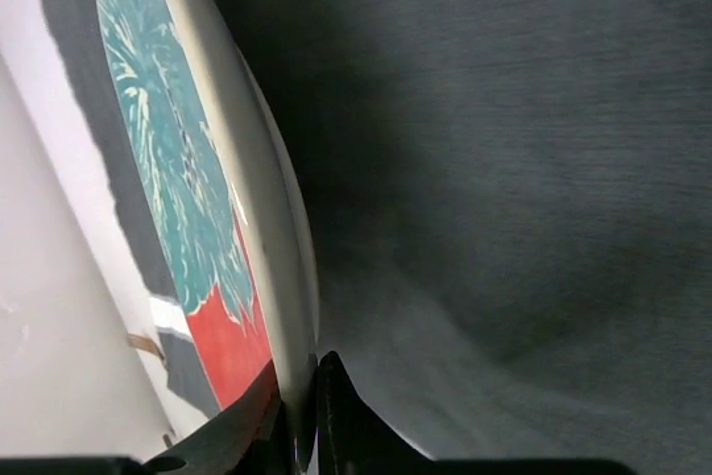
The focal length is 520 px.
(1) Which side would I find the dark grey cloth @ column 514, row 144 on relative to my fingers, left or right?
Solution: right
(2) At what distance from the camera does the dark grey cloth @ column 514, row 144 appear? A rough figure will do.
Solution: 11 cm
